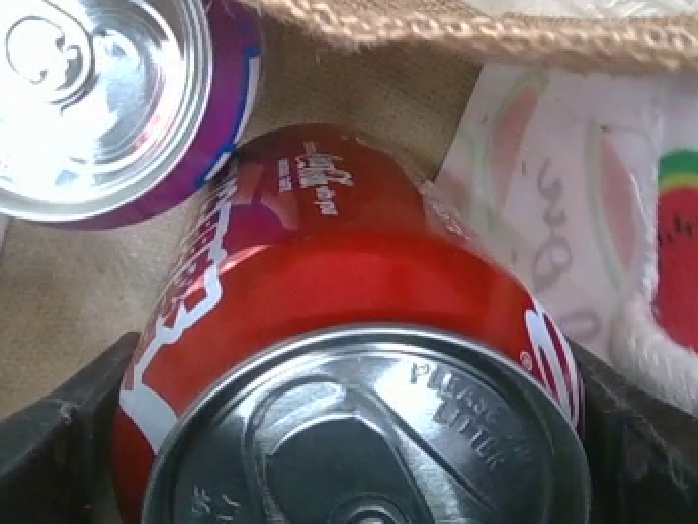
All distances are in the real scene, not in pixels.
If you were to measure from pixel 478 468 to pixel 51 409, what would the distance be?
0.182 ft

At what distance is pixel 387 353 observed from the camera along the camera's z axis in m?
0.09

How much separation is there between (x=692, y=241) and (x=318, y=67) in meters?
0.15

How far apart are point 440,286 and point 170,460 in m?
0.04

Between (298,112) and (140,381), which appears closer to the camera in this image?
(140,381)

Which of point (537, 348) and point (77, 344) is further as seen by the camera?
point (77, 344)

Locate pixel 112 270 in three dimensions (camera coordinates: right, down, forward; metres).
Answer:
(-0.074, 0.003, 0.249)

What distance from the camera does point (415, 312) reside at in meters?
0.10

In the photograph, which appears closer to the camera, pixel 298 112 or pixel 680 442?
pixel 680 442

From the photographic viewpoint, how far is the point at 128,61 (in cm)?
12.4

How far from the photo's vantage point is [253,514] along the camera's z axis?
0.09 metres

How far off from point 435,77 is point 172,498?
0.545 ft

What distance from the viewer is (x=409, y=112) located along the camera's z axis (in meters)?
0.23

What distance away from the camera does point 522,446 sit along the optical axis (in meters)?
0.10

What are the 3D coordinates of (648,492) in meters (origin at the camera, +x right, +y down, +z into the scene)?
(0.033, 0.025, 0.086)

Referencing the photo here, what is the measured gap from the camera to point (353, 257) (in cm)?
10.0

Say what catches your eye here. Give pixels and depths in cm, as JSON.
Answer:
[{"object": "purple can", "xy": [61, 51], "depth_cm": 12.1}, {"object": "red beverage can", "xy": [365, 476], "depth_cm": 9.2}]

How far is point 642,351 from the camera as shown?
0.392ft
